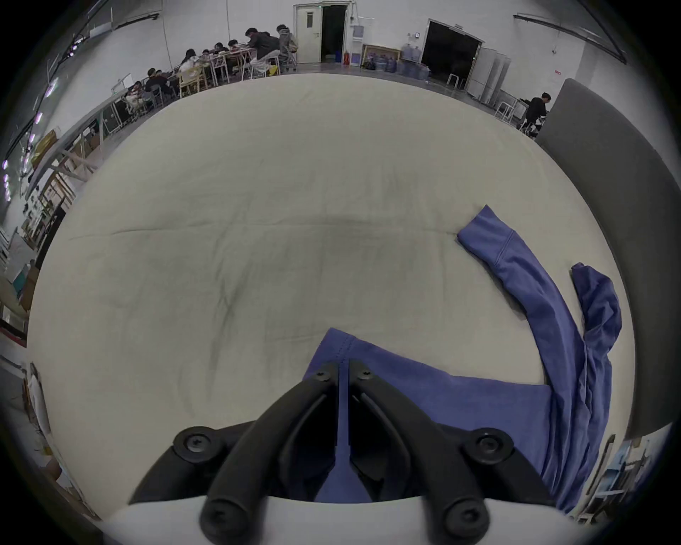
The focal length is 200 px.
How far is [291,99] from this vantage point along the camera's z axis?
1.329 ft

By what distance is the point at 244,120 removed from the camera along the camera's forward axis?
0.37m

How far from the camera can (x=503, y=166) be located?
0.40 meters
